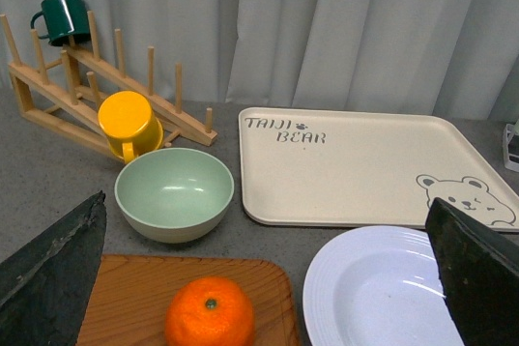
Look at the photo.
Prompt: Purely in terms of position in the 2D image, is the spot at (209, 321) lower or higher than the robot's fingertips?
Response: lower

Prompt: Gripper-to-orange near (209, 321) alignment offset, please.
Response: 2.4 centimetres to the left and 19.9 centimetres down

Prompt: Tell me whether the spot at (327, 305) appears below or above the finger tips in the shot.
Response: below

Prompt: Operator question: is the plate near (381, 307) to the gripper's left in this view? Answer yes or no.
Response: no

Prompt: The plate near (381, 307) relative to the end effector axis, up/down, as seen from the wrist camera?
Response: 27.8 centimetres down

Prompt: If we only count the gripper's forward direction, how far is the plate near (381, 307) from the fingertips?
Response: 17.4 centimetres

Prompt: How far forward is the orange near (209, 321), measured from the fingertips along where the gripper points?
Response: 10.5 centimetres

